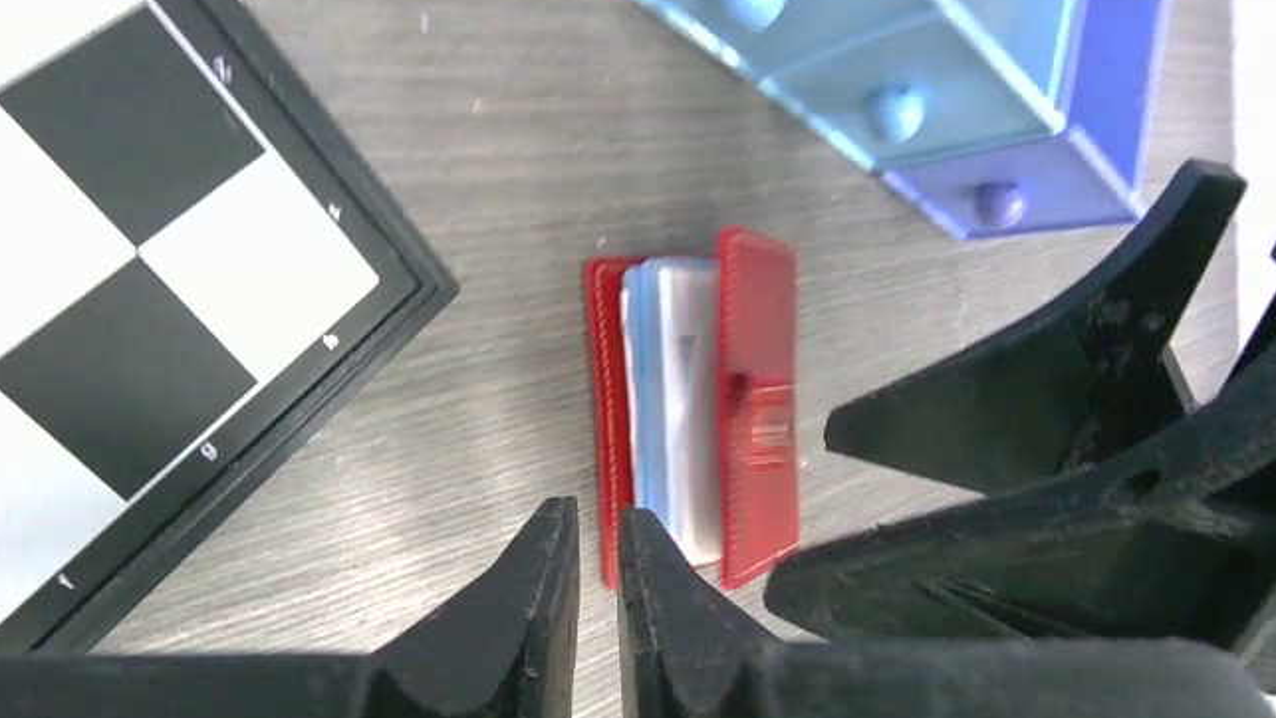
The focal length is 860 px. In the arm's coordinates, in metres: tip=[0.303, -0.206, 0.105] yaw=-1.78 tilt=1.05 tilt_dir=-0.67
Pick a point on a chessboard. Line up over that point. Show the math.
Chessboard: pixel (104, 266)
Where the gripper would land: (377, 490)
Offset right in the image ≈ -0.065 m
Offset up in the image ≈ 0.047 m
Image right, in the arm's axes = (cos(yaw), sin(yaw)) = (cos(-1.78), sin(-1.78)) = (-0.208, -0.978)
Image up, in the arm's axes = (-sin(yaw), cos(yaw)) = (0.978, -0.208)
Move = offset right × image right + offset up × image up = -0.065 × (-0.208, -0.978) + 0.047 × (0.978, -0.208) = (0.059, 0.054) m
Target = tip + move = (0.303, -0.206) + (0.059, 0.054) = (0.362, -0.152) m
Distance to move = √(0.059² + 0.054²) = 0.080 m
Already lined up (within 0.02 m)? 0.080 ≥ 0.02, so no
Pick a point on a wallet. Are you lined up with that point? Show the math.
Wallet: pixel (687, 314)
Where the gripper would land: (377, 490)
Offset right in the image ≈ 0.082 m
Offset up in the image ≈ 0.049 m
Image right, in the arm's axes = (cos(yaw), sin(yaw)) = (cos(-1.78), sin(-1.78)) = (-0.208, -0.978)
Image up, in the arm's axes = (-sin(yaw), cos(yaw)) = (0.978, -0.208)
Move = offset right × image right + offset up × image up = 0.082 × (-0.208, -0.978) + 0.049 × (0.978, -0.208) = (0.031, -0.090) m
Target = tip + move = (0.303, -0.206) + (0.031, -0.090) = (0.334, -0.296) m
Distance to move = √(0.031² + (-0.090)²) = 0.095 m
Lined up (within 0.02 m)? 0.095 ≥ 0.02, so no
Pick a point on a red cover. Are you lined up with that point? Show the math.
Red cover: pixel (759, 260)
Where the gripper would land: (377, 490)
Offset right in the image ≈ 0.107 m
Offset up in the image ≈ 0.068 m
Image right, in the arm's axes = (cos(yaw), sin(yaw)) = (cos(-1.78), sin(-1.78)) = (-0.208, -0.978)
Image up, in the arm's axes = (-sin(yaw), cos(yaw)) = (0.978, -0.208)
Move = offset right × image right + offset up × image up = 0.107 × (-0.208, -0.978) + 0.068 × (0.978, -0.208) = (0.044, -0.119) m
Target = tip + move = (0.303, -0.206) + (0.044, -0.119) = (0.347, -0.325) m
Distance to move = √(0.044² + (-0.119)²) = 0.127 m
Lined up (within 0.02 m)? 0.127 ≥ 0.02, so no
